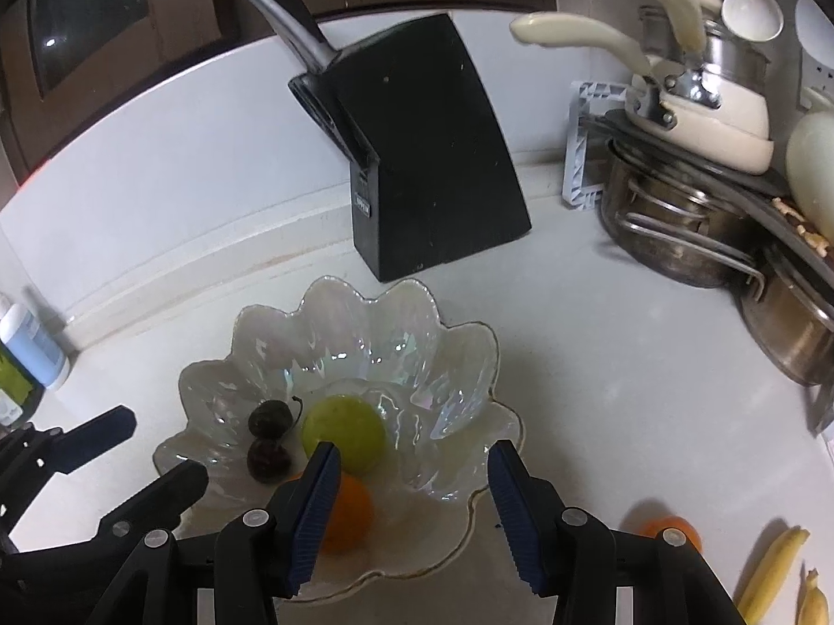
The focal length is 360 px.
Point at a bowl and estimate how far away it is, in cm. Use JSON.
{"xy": [387, 350], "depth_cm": 23.2}
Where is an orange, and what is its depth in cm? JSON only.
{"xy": [656, 524], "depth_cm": 14.0}
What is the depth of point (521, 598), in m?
0.15
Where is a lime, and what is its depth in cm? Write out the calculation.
Position in the image: (345, 420)
Opposite edges: (306, 416), (384, 447)
Span in pixels = sqrt((384 - 306)^2 + (447 - 416)^2) = 84 px
Physical span: about 4.7 cm
Depth = focal length * physical span / span in pixels = 360 * 4.7 / 84 = 20.1 cm
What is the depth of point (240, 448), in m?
0.21
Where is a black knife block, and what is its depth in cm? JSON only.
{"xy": [403, 103], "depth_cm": 20.9}
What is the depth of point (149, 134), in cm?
23.0
